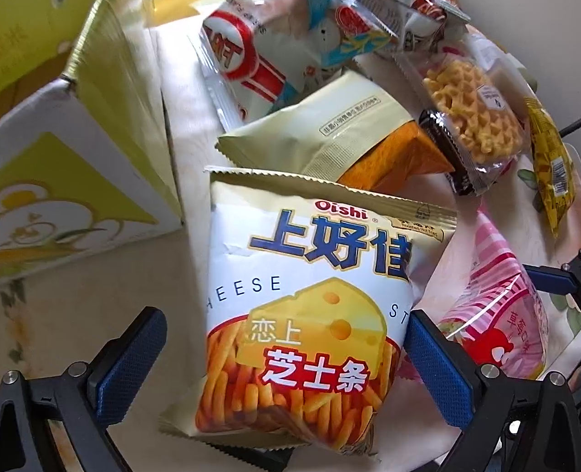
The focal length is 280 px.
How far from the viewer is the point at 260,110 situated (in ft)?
0.495

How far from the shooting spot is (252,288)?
8.5 cm

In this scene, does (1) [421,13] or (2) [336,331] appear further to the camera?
(1) [421,13]

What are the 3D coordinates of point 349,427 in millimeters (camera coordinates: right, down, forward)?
(19, 61, 73)

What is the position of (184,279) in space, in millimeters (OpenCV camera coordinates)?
(-58, 24, 146)

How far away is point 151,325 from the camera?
0.095m

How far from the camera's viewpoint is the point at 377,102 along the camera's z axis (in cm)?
12.3

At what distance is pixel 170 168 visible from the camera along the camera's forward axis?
0.147m

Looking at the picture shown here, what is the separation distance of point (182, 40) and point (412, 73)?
0.628 ft

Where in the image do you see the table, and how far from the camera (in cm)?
(139, 271), 14.4 cm

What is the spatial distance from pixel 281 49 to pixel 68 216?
139 mm

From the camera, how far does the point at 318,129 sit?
4.48 inches

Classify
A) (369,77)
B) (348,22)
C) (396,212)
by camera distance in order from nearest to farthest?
(396,212), (348,22), (369,77)

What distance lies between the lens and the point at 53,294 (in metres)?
0.133

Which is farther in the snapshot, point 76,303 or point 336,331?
point 76,303

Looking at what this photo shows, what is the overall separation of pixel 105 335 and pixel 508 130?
0.294m

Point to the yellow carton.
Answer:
(34,179)

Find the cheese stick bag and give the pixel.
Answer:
(303, 311)

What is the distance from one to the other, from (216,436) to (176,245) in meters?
0.104

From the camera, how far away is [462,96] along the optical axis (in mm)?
152
